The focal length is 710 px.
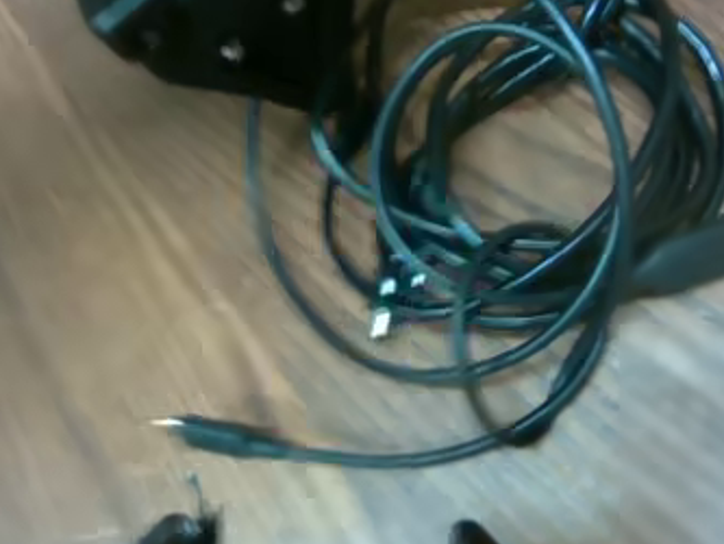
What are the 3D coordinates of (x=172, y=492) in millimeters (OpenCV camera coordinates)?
(-65, 76, 238)

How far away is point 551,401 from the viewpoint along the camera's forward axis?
19.8 cm

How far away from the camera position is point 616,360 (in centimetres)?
19.9

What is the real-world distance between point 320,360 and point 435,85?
0.103 m

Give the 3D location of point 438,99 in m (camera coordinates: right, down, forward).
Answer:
(0.024, -0.055, 0.228)

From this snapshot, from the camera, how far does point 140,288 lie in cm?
27.0

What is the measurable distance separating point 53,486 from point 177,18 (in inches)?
7.23

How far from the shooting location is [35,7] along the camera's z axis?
13.77 inches

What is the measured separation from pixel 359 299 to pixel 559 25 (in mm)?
101

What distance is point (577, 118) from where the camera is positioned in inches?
8.88

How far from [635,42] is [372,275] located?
10.6cm

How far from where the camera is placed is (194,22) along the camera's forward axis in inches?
6.52

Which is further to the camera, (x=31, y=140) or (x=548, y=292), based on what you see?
(x=31, y=140)

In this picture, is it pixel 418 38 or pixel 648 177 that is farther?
pixel 418 38

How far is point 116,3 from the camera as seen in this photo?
15.7 centimetres

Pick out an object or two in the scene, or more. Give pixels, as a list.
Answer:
- cables (538, 146)

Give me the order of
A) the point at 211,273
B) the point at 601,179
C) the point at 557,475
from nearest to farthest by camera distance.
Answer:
the point at 557,475
the point at 601,179
the point at 211,273

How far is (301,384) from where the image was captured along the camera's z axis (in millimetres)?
232
